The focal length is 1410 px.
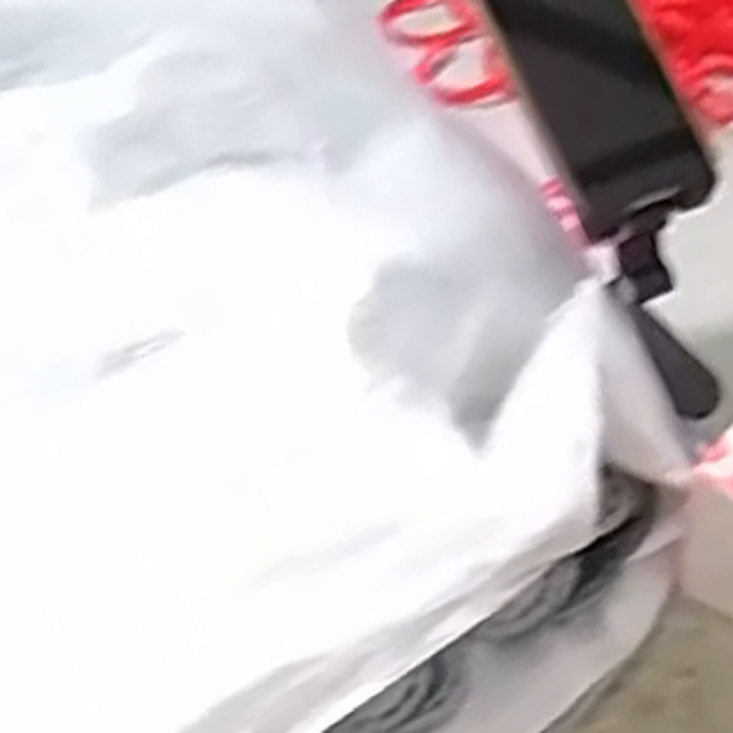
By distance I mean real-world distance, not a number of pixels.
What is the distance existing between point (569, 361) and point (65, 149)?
0.227 metres

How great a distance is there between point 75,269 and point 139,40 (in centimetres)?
12.5

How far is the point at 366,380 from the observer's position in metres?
0.524

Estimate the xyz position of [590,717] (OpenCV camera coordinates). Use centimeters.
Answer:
(9.2, 14.5, 56.7)

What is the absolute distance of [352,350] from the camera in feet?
1.738

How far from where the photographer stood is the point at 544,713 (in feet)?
1.917

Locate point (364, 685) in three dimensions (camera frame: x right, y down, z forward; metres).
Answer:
(-0.001, 0.105, 0.459)

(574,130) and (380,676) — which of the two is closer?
(380,676)

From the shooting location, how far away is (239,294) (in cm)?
55.6

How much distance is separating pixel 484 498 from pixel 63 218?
0.216 meters

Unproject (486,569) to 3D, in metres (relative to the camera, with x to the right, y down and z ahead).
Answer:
(0.042, 0.071, 0.486)

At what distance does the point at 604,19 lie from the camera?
675 millimetres

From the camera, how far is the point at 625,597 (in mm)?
613

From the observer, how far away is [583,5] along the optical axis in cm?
67.6

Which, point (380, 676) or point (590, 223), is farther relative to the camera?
point (590, 223)

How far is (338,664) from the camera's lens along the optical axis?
1.504ft

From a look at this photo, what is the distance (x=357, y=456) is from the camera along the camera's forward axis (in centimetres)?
50.7

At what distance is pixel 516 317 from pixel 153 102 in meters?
0.185

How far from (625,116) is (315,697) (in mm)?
333

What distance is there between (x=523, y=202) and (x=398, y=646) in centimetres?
26.5
